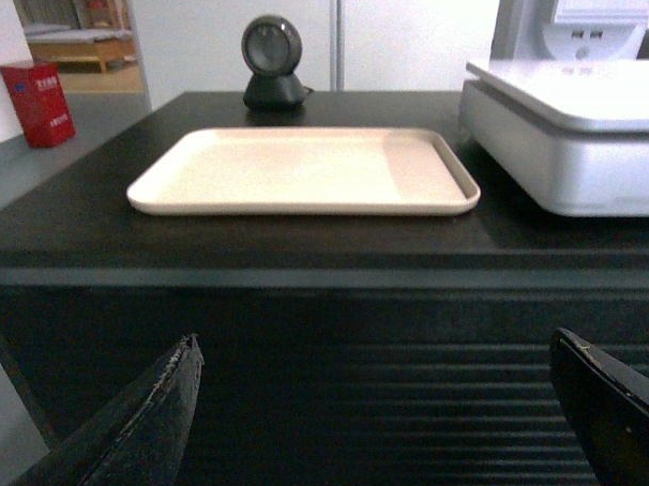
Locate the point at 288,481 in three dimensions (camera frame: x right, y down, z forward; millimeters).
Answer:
(-35, 232, 412)

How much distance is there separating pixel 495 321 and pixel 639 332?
0.375 feet

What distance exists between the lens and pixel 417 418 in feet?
1.226

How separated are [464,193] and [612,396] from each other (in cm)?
32.9

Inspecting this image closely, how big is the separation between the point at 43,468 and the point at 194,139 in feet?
1.646

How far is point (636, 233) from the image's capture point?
319 mm

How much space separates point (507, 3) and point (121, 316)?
0.634 meters

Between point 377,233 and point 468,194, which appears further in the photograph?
point 468,194

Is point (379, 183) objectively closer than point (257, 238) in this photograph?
No

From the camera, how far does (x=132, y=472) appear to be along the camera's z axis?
0.238 ft

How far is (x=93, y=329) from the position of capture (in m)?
0.348

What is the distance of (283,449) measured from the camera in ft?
1.290

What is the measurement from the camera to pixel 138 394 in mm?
78

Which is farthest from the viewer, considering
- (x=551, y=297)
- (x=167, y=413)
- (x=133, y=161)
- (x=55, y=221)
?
(x=133, y=161)

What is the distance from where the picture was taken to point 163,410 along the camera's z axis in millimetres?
81

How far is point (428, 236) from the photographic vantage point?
1.076 ft

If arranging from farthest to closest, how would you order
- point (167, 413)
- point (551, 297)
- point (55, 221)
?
point (55, 221), point (551, 297), point (167, 413)

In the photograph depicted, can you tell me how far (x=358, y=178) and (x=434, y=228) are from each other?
0.118m

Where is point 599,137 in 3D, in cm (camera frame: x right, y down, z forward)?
(18.9, -7.3, 29.1)

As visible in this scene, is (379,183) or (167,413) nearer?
(167,413)

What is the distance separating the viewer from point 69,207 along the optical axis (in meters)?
0.386

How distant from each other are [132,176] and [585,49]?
1.960ft

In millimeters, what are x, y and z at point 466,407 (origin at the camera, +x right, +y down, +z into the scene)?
(123, 143, 367)
